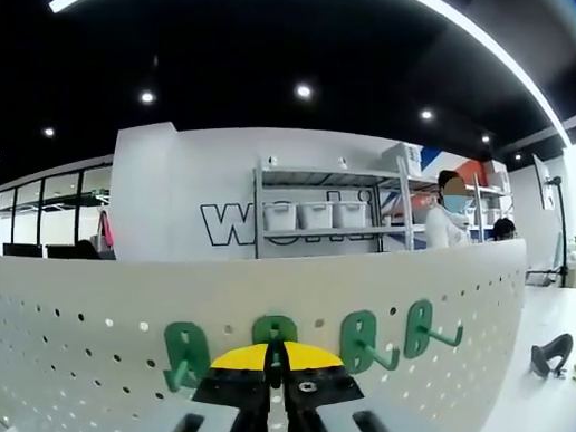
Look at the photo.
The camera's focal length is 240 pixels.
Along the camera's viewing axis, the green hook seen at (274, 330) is 4.6 inches out.
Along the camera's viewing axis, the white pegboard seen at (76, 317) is 3.8 inches out.
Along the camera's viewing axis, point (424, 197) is 109.6 inches out.
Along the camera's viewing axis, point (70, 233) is 95.2 inches out.
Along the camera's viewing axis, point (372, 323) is 5.1 inches out.
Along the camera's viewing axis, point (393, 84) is 88.3 inches out.
